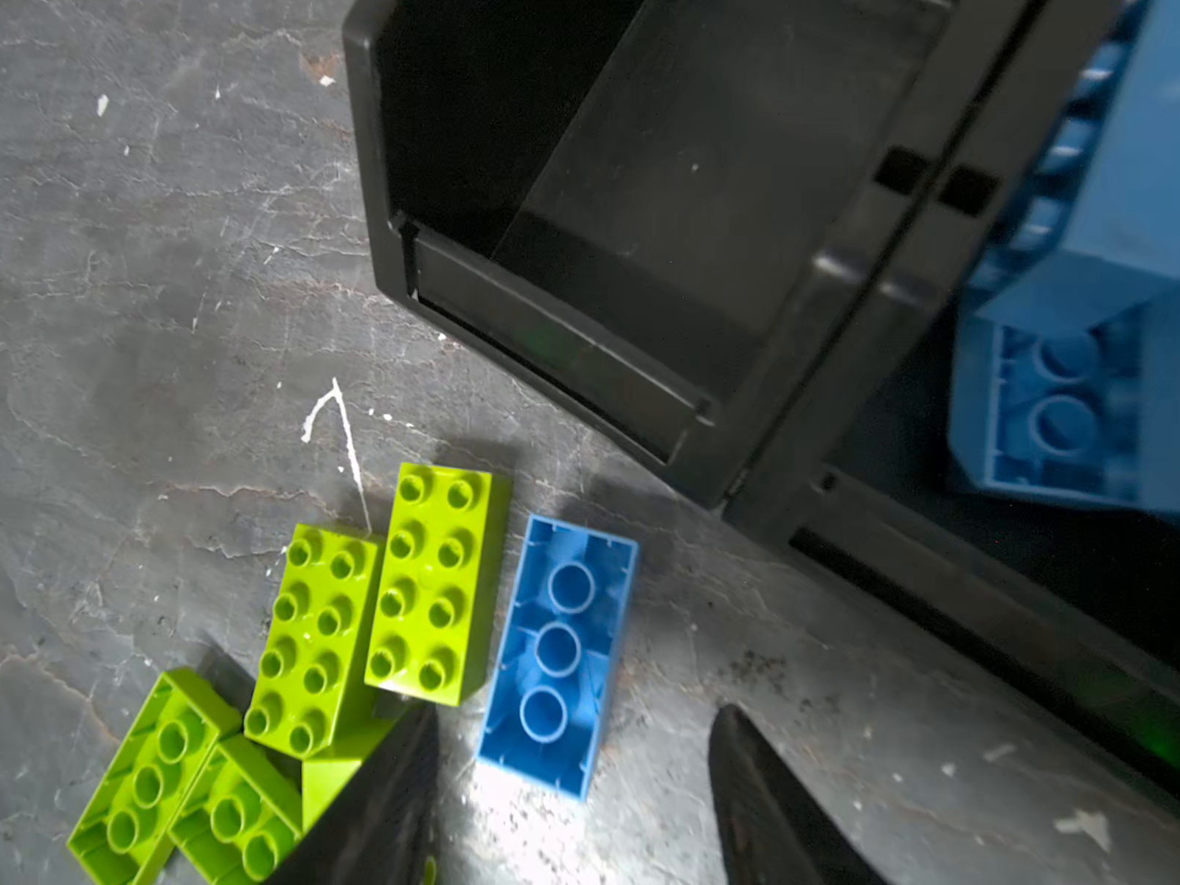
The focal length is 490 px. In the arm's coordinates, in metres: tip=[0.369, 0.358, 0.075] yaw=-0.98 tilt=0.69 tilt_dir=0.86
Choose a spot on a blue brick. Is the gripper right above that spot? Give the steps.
Blue brick: at (549, 702)
Spot straight below the gripper: (601, 673)
Offset right in the picture ≈ -0.014 m
Offset up in the picture ≈ -0.007 m
Picture right, in the arm's axes = (cos(yaw), sin(yaw)) = (cos(-0.98), sin(-0.98)) = (0.557, -0.830)
Picture up, in the arm's axes = (-sin(yaw), cos(yaw)) = (0.830, 0.557)
Move = offset right × picture right + offset up × picture up = -0.014 × (0.557, -0.830) + (-0.007) × (0.830, 0.557) = (-0.014, 0.008) m
Target = tip + move = (0.369, 0.358) + (-0.014, 0.008) = (0.355, 0.366) m
Distance to move = √((-0.014)² + 0.008²) = 0.016 m
Lined up (within 0.02 m)? 0.016 < 0.02, so yes
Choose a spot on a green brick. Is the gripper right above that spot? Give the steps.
Green brick: at (313, 695)
Spot straight below the gripper: (601, 673)
Offset right in the picture ≈ -0.086 m
Offset up in the picture ≈ -0.008 m
Picture right, in the arm's axes = (cos(yaw), sin(yaw)) = (cos(-0.98), sin(-0.98)) = (0.557, -0.830)
Picture up, in the arm's axes = (-sin(yaw), cos(yaw)) = (0.830, 0.557)
Move = offset right × picture right + offset up × picture up = -0.086 × (0.557, -0.830) + (-0.008) × (0.830, 0.557) = (-0.055, 0.067) m
Target = tip + move = (0.369, 0.358) + (-0.055, 0.067) = (0.314, 0.425) m
Distance to move = √((-0.055)² + 0.067²) = 0.087 m
Lined up (within 0.02 m)? 0.087 ≥ 0.02, so no
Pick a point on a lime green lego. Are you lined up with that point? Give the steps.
Lime green lego: at (122, 846)
Spot straight below the gripper: (601, 673)
Offset right in the picture ≈ -0.167 m
Offset up in the picture ≈ -0.061 m
Picture right, in the arm's axes = (cos(yaw), sin(yaw)) = (cos(-0.98), sin(-0.98)) = (0.557, -0.830)
Picture up, in the arm's axes = (-sin(yaw), cos(yaw)) = (0.830, 0.557)
Move = offset right × picture right + offset up × picture up = -0.167 × (0.557, -0.830) + (-0.061) × (0.830, 0.557) = (-0.144, 0.105) m
Target = tip + move = (0.369, 0.358) + (-0.144, 0.105) = (0.225, 0.463) m
Distance to move = √((-0.144)² + 0.105²) = 0.178 m
Lined up (within 0.02 m)? 0.178 ≥ 0.02, so no
